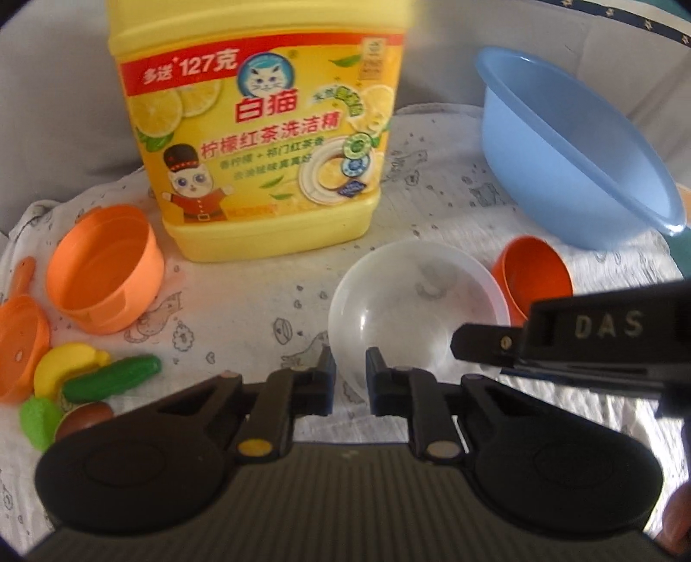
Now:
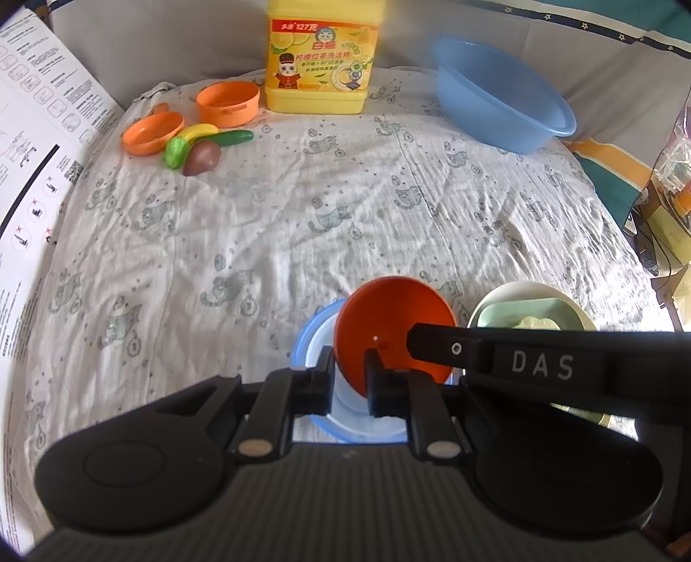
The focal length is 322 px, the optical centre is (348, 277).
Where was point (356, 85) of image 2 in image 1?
[360, 187]
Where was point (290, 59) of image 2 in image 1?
[191, 159]
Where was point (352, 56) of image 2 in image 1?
[346, 123]
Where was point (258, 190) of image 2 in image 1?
hidden
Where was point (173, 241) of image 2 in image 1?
out of view
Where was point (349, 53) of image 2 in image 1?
[337, 117]
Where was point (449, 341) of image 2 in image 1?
on the gripper
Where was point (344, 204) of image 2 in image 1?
hidden
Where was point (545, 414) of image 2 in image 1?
on the gripper
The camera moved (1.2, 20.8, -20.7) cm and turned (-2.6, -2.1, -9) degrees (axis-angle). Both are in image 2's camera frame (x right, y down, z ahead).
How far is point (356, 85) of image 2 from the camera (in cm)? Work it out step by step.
Match in image 1: (360, 187)
Lens distortion: too large to triangulate
Depth ≈ 39.6 cm
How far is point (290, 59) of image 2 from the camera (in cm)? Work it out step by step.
Match in image 1: (191, 159)
Lens distortion: too large to triangulate
Depth ≈ 34.9 cm
